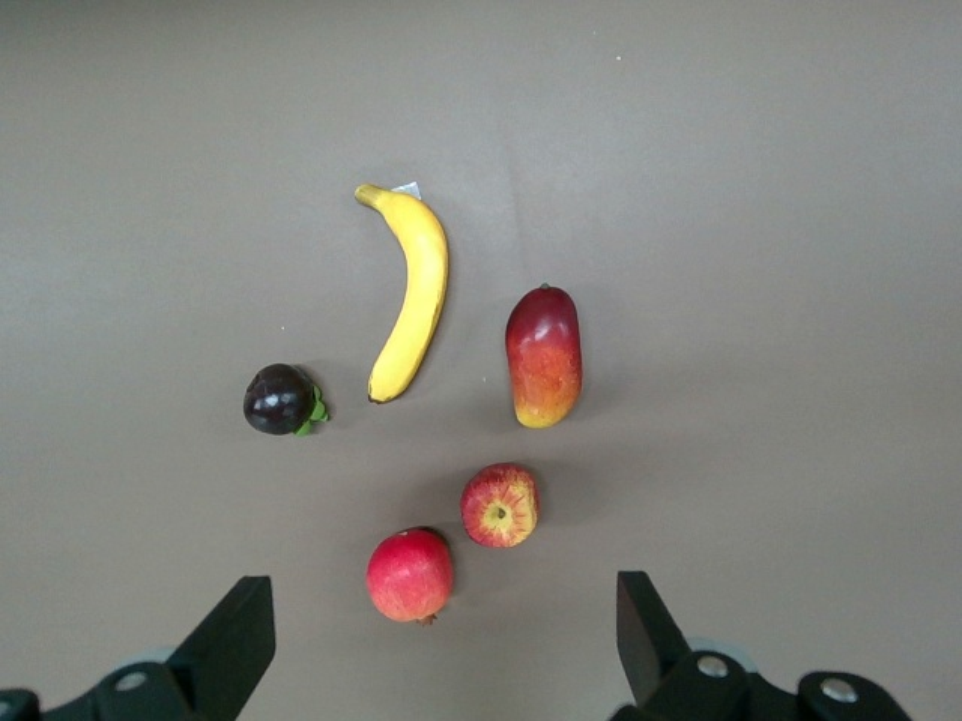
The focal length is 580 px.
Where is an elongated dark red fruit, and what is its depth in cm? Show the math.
Location: (543, 337)
Endpoints: (538, 289), (549, 425)
Size in the image = √((549 - 538)² + (425 - 289)²) = 136 px
Physical size ≈ 11.5 cm
Depth = focal length × physical size / size in the image = 580 × 11.5 / 136 = 49.0 cm
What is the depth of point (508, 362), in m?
0.50
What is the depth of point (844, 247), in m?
0.50
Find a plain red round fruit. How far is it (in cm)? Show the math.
Location: (409, 567)
Endpoints: (410, 529), (410, 621)
Size in the image = 621 - 529 = 92 px
Physical size ≈ 7.8 cm
Depth = focal length × physical size / size in the image = 580 × 7.8 / 92 = 49.2 cm
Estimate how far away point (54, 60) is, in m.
0.51
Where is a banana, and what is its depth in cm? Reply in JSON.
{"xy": [409, 218], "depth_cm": 48.9}
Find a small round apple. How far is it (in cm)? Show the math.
Location: (499, 499)
Endpoints: (499, 463), (499, 547)
Size in the image = 547 - 463 = 84 px
Physical size ≈ 7.1 cm
Depth = focal length × physical size / size in the image = 580 × 7.1 / 84 = 49.0 cm
